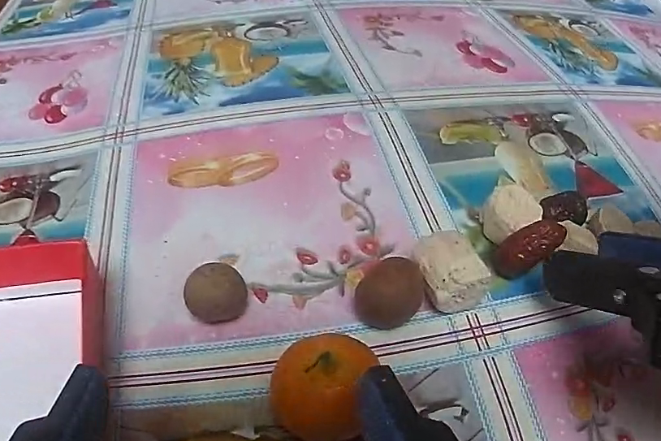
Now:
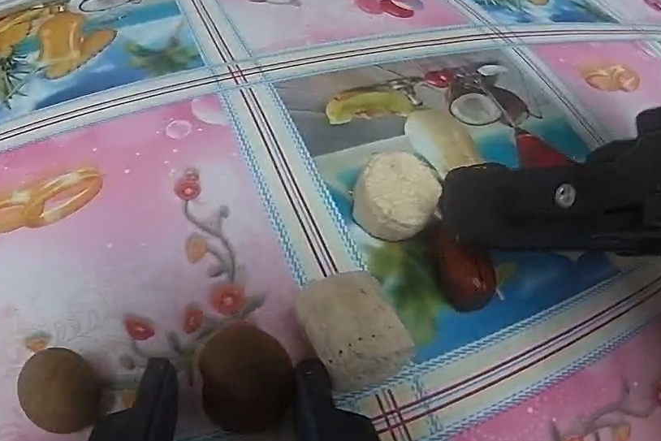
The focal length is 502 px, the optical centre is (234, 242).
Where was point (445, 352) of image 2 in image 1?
[516, 295]
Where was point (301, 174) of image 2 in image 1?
[421, 173]
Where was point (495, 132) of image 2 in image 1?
[560, 162]
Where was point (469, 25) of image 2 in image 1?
[549, 82]
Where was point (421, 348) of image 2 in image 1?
[498, 288]
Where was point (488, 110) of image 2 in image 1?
[556, 145]
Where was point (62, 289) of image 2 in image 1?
[248, 227]
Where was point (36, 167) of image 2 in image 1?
[224, 146]
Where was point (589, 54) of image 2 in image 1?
[643, 111]
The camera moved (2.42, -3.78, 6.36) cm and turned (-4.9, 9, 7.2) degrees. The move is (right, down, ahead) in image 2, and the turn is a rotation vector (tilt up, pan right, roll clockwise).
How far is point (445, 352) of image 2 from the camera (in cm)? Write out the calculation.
Match in image 1: (516, 295)
Lens distortion: too large to triangulate
Depth by eye: about 13.0 cm
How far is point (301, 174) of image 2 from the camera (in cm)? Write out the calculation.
Match in image 1: (421, 173)
Lens distortion: too large to triangulate
Depth by eye: about 17.1 cm
